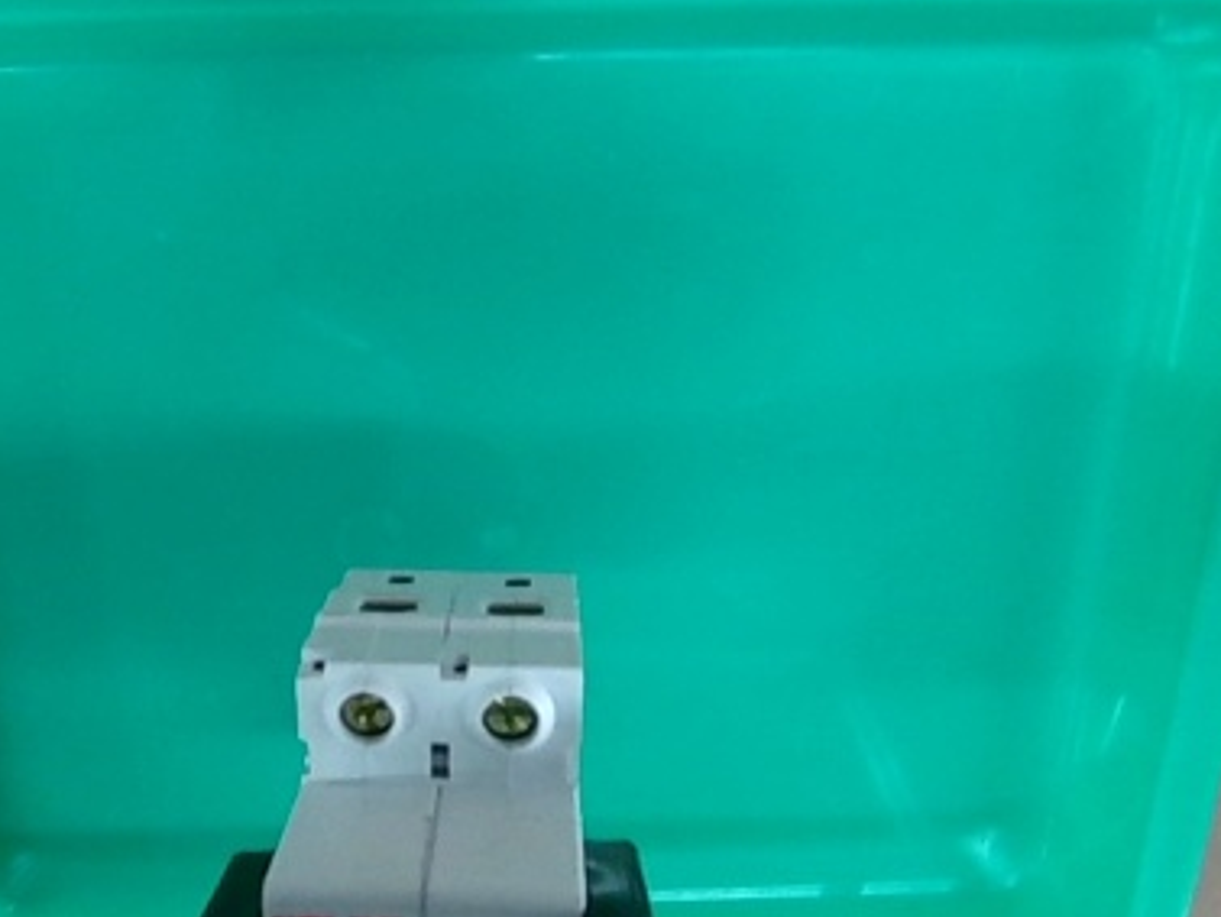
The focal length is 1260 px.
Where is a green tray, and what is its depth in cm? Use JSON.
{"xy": [840, 290], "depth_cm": 27.1}
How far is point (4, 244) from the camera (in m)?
0.266
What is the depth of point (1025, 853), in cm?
32.4
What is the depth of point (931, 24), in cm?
24.2
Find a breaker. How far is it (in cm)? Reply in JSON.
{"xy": [422, 902], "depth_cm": 13.9}
